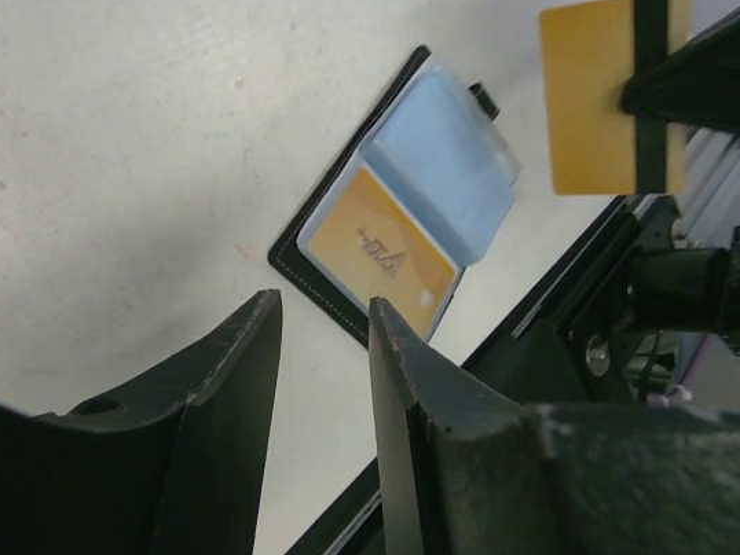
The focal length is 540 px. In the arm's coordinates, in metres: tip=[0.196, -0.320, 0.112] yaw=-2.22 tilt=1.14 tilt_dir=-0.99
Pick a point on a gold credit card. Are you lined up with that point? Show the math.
Gold credit card: at (614, 153)
Where the gripper would land if lowered vertically: (197, 309)
Error right in the picture: about 0.144 m
Error up in the picture: about 0.070 m
Picture right, in the arm's axes = (cos(yaw), sin(yaw)) = (cos(-2.22), sin(-2.22)) = (-0.605, -0.797)
Picture up, in the arm's axes = (-sin(yaw), cos(yaw)) = (0.797, -0.605)
Move = error right * picture right + error up * picture up = 0.144 * (-0.605, -0.797) + 0.070 * (0.797, -0.605) = (-0.031, -0.157) m
Goal = tip + move = (0.196, -0.320) + (-0.031, -0.157) = (0.165, -0.477) m
Distance to move = sqrt((-0.031)^2 + (-0.157)^2) = 0.160 m
Lined up (within 0.02 m)? 0.160 >= 0.02, so no
